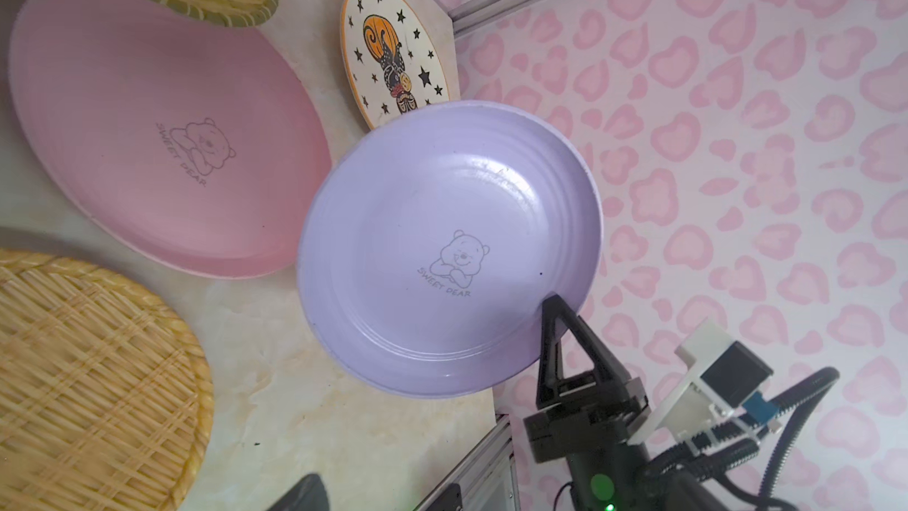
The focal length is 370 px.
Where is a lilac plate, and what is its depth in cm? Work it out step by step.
Location: (454, 224)
Edge pixels: (346, 368), (551, 127)
Apparent size = √((551 − 346)² + (368 − 127)²) = 316 px
True size ≈ 19.2 cm
Distance from the camera = focal length × true size / apparent size = 370 × 19.2 / 316 = 22.5 cm
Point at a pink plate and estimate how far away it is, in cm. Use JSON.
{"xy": [170, 120], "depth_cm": 26.6}
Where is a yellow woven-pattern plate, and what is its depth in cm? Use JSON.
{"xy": [92, 368], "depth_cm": 21.5}
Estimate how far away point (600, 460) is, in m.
0.24
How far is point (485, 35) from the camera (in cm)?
72.2
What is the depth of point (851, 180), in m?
0.52
